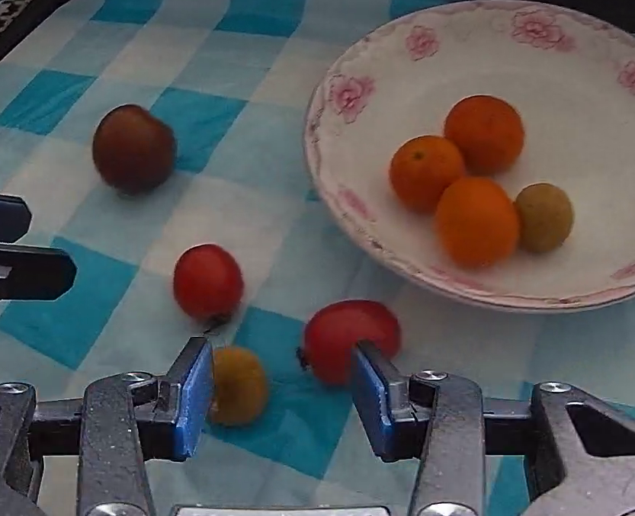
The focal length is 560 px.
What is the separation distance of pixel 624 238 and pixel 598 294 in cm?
4.9

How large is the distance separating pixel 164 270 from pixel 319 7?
19.4cm

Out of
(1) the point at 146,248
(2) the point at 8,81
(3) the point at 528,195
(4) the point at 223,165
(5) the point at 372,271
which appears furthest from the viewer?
(2) the point at 8,81

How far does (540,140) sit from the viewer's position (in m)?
0.243

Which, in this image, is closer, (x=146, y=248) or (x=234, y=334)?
(x=234, y=334)

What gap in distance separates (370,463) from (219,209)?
134mm

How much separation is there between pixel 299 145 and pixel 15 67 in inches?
9.35

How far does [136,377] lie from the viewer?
99 mm

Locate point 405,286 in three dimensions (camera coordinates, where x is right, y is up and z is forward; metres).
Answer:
(0.035, -0.012, 0.224)

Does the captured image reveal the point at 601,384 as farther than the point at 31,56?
No

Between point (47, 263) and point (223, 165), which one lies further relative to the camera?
point (223, 165)

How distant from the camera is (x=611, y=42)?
0.242m

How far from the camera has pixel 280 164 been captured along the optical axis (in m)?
0.270

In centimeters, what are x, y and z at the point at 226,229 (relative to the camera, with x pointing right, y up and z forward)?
(-4.1, 1.3, 25.2)

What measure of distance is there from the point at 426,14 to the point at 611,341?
0.600 feet

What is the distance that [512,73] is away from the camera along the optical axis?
0.266 meters

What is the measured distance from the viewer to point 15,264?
164 millimetres

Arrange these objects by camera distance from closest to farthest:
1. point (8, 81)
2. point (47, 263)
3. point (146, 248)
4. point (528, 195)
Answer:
point (47, 263) → point (528, 195) → point (146, 248) → point (8, 81)

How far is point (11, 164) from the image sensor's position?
295mm

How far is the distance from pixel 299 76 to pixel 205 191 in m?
0.091

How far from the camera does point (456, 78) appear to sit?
27.1 centimetres

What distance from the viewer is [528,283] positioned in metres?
0.201

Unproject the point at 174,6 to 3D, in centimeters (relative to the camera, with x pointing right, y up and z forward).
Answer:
(-9.9, 17.6, 36.0)
